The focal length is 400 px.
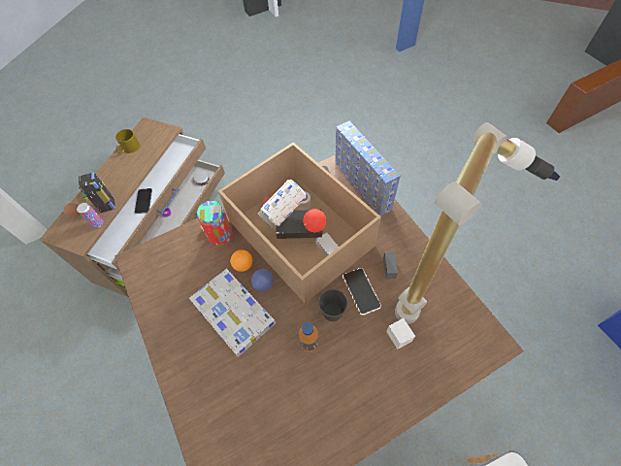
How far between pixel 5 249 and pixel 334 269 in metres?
2.169

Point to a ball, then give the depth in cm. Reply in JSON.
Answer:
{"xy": [262, 280], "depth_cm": 117.8}

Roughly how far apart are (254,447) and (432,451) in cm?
104.1

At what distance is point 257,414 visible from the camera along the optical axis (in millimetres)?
1047

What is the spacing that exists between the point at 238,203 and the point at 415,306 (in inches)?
25.59

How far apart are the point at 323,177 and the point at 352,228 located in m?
0.199

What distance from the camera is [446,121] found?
2.721 metres

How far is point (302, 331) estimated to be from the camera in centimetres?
104.0

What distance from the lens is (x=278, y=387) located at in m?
1.080

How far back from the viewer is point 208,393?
3.538 feet

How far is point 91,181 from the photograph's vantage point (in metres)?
1.703

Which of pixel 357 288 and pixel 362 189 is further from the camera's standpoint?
pixel 362 189

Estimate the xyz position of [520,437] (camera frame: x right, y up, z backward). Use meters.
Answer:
(0.908, -0.883, -1.723)

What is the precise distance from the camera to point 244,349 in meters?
1.124

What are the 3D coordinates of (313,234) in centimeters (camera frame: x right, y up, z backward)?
(1.1, -0.5, -125.5)

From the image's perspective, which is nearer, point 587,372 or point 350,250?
point 350,250

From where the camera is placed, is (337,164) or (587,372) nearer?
(337,164)

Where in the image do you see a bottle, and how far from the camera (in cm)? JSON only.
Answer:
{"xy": [309, 337], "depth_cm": 103.5}

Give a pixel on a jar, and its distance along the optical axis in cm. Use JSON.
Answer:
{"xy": [281, 204], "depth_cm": 118.9}

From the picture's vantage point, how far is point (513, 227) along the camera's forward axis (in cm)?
226.8
